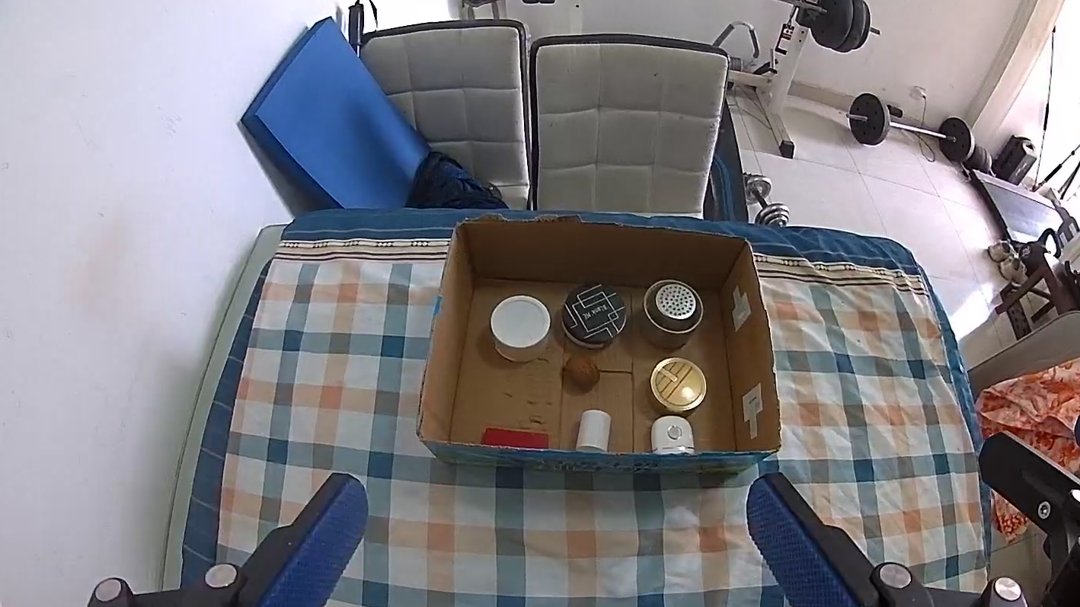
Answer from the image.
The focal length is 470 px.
* **black lidded tin pixel:** 595,314
* **small white tube (x, y):** 595,430
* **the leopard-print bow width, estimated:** can't see any leopard-print bow
